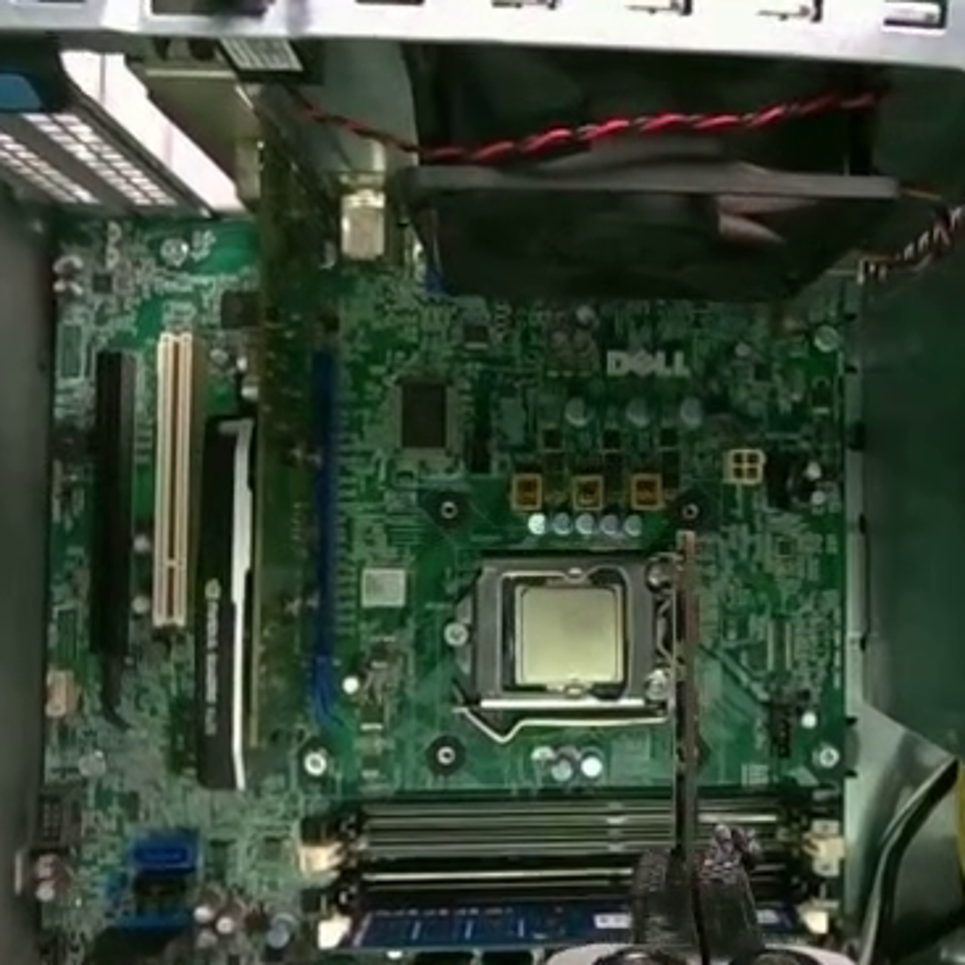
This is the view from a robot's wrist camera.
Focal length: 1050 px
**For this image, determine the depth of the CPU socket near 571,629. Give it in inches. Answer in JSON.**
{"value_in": 12.5}

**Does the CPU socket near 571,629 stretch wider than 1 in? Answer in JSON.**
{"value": true}

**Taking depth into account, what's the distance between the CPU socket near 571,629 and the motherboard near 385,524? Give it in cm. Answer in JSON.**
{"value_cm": 6.6}

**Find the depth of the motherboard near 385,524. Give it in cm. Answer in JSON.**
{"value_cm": 32.1}

